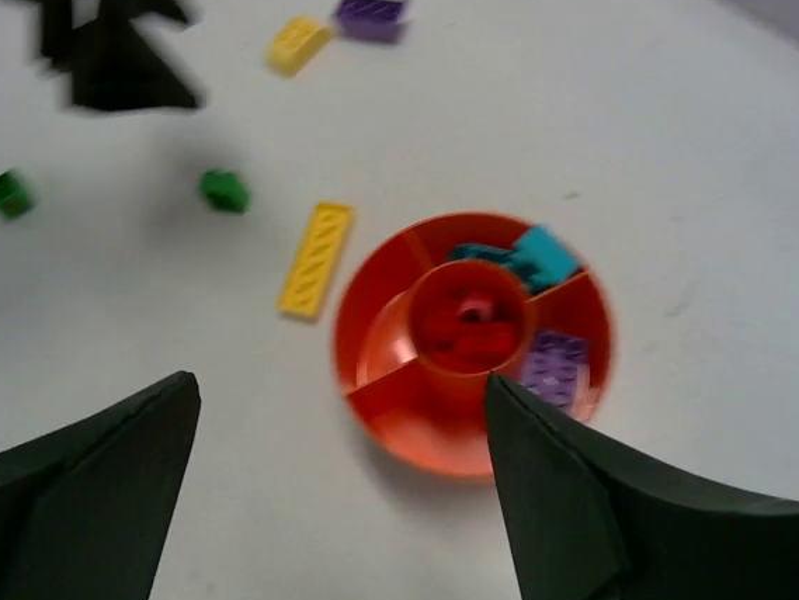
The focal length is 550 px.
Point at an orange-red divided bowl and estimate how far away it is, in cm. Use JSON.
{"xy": [414, 401], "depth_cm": 35.5}
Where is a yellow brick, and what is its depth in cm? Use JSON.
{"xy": [302, 37], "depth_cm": 50.1}
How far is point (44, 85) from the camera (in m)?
0.576
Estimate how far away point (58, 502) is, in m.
0.082
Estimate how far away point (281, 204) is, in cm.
46.1
